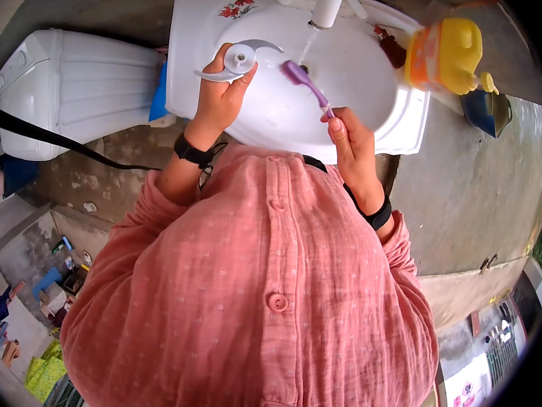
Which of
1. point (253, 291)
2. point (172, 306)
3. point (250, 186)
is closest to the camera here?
point (172, 306)

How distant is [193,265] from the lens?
0.154 meters

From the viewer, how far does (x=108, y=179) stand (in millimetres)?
1321

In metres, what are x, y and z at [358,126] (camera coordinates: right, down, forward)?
(0.108, -0.089, 0.223)

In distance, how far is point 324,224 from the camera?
0.655 ft

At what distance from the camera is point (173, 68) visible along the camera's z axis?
0.349 metres

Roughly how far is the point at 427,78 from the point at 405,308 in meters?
0.378

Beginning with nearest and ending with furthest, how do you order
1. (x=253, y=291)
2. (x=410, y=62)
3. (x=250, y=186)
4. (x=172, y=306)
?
(x=172, y=306) → (x=253, y=291) → (x=250, y=186) → (x=410, y=62)

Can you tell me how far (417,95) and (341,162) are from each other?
0.346m

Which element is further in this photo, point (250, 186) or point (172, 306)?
point (250, 186)

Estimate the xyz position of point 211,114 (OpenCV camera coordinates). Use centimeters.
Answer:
(-6.8, -10.4, 22.2)

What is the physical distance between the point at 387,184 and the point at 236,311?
1.343 m

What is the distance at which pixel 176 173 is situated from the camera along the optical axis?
0.263 m

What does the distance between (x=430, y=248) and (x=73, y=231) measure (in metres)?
3.387

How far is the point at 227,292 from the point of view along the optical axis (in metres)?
0.149

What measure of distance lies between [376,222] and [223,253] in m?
0.227

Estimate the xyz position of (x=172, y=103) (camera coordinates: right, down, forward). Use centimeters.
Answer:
(-21.7, -22.4, 38.9)

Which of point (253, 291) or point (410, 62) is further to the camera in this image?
point (410, 62)

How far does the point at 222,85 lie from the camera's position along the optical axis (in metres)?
0.199

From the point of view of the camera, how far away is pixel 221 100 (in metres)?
0.208

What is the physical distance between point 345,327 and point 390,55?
0.493 metres

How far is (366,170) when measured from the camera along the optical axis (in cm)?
24.7
